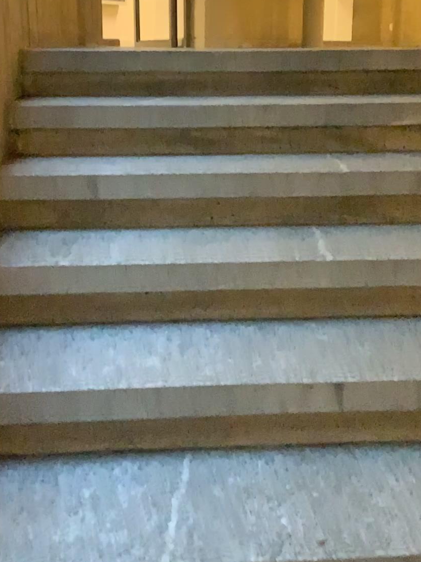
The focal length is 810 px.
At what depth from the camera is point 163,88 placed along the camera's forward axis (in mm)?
2623

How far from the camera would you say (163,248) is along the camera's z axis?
6.46 ft

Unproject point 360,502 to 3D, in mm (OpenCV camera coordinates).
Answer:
(264, 387, 1443)

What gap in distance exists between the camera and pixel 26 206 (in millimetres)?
2076

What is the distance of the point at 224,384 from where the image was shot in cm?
158

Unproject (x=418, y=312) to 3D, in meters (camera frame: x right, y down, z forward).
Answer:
(0.49, 0.07, 1.90)

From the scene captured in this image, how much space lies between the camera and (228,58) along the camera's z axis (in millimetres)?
2666

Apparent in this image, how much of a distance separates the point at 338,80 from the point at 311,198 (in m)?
0.69

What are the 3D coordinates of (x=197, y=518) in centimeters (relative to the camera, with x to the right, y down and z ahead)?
(-2, 40, 139)

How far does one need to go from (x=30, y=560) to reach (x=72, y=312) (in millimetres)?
650

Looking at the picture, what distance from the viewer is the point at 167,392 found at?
1.56 metres

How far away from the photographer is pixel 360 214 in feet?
7.11

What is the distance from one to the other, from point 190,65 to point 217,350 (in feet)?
4.09

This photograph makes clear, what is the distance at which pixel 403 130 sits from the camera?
96.8 inches

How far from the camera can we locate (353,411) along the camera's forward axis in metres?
1.60

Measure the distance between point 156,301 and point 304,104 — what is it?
3.54 ft
